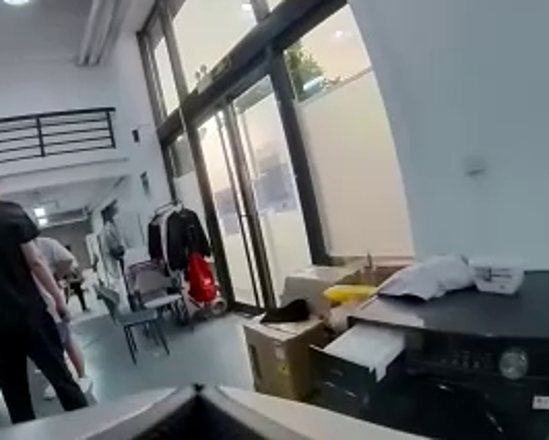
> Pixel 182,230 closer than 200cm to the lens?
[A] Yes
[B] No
B
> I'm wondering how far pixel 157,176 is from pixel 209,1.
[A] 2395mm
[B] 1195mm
A
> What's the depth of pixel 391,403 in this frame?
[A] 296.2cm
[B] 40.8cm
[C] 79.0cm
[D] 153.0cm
C
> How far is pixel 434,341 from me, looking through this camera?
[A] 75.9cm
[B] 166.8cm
A
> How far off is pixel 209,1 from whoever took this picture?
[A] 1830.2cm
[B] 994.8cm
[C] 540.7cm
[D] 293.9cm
D
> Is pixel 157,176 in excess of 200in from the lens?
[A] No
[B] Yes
A
